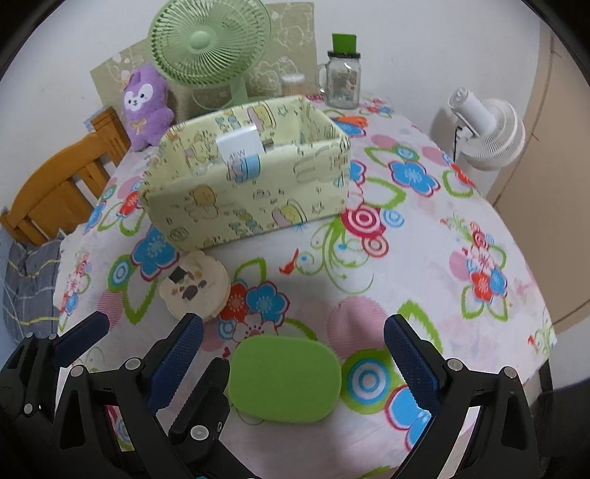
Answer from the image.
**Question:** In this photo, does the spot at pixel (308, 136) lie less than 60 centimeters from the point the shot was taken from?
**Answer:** Yes.

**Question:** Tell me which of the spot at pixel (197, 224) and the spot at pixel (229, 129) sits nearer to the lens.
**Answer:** The spot at pixel (197, 224).

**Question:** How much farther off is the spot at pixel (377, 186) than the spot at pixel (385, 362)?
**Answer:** 11.5 centimeters.

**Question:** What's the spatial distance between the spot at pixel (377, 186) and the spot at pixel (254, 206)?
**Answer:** 17.3 centimeters.

